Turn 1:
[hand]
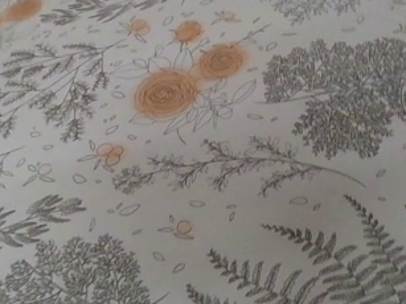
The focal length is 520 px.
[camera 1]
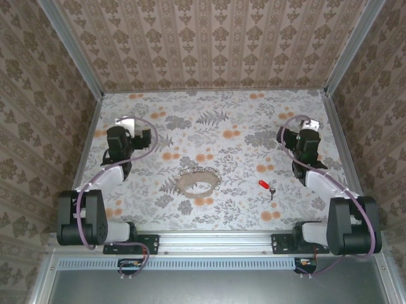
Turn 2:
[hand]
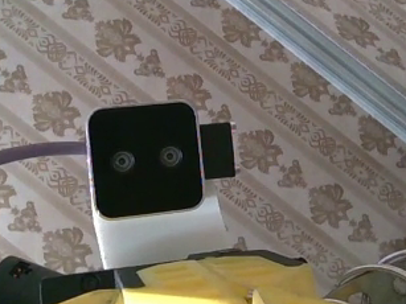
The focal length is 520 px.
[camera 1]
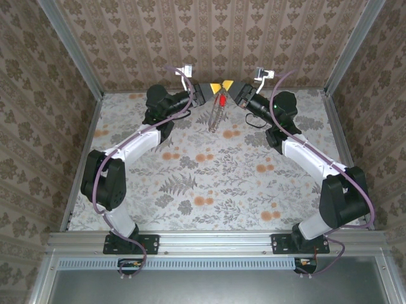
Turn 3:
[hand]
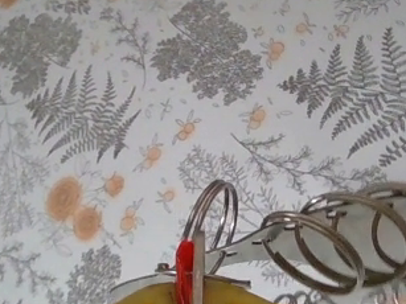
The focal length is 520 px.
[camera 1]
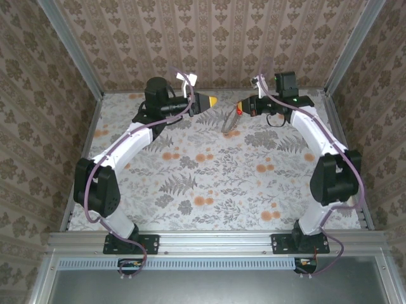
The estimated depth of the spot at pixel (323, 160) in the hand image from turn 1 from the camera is 275 mm.
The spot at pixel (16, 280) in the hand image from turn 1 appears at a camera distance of 262 mm.
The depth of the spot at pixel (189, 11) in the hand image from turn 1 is 362 mm.
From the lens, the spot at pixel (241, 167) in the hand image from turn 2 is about 778 mm away.
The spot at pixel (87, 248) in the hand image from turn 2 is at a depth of 729 mm.
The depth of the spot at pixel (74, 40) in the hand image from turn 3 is 550 mm.
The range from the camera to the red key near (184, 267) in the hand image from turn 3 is 90 mm.
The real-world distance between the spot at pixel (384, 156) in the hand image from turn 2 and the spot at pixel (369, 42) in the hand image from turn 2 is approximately 190 mm.
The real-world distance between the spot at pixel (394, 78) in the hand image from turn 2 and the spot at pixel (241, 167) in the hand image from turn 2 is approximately 262 mm.
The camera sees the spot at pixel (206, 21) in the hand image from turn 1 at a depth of 353 mm.
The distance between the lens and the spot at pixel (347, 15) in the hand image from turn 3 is 393 mm.
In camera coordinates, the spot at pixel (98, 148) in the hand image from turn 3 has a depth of 469 mm.
